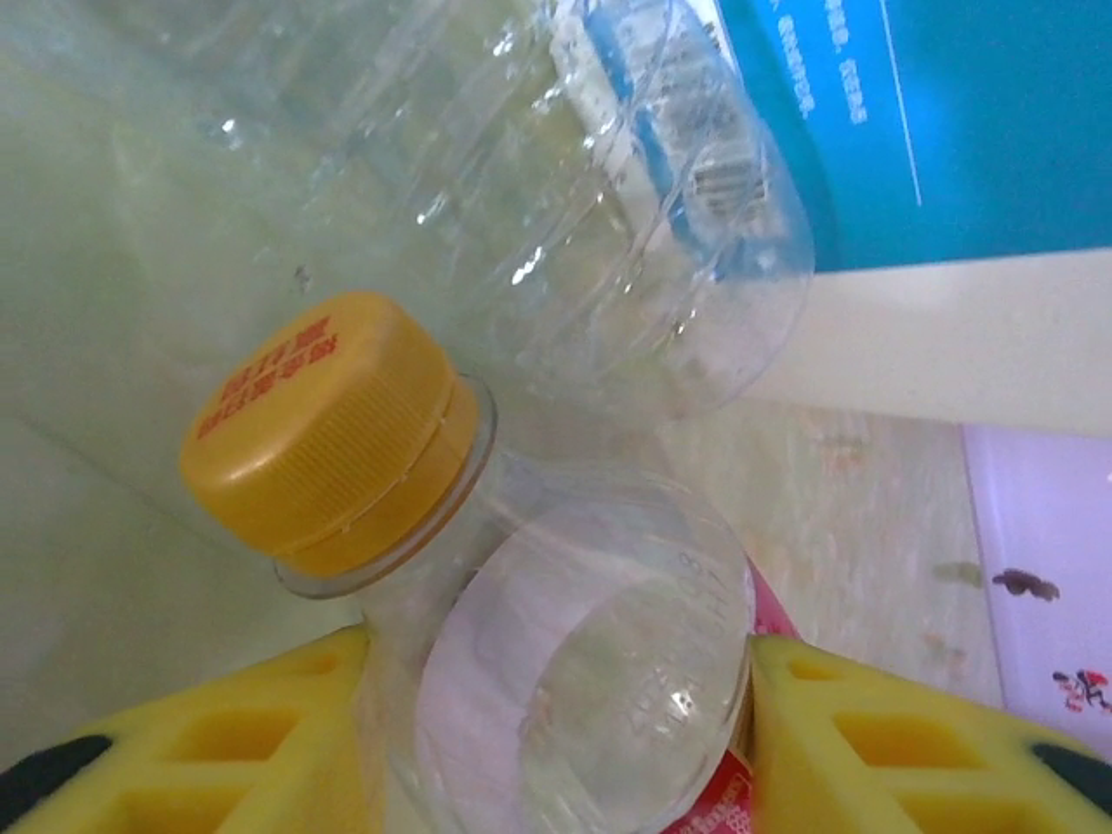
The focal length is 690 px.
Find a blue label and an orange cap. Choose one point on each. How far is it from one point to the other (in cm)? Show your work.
Blue label: pixel (940, 125), depth ≈ 10.4 cm
Orange cap: pixel (337, 435), depth ≈ 6.5 cm
Offset across the image ≈ 9.3 cm
Depth offset = 10.4 − 6.5 = 3.9 cm
Straight-line distance = √(offset across the image² + depth offset²) = √(9.3² + 3.9²) = 10.1 cm
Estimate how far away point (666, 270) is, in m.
0.155
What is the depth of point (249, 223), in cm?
9.9
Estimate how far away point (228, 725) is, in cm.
7.1
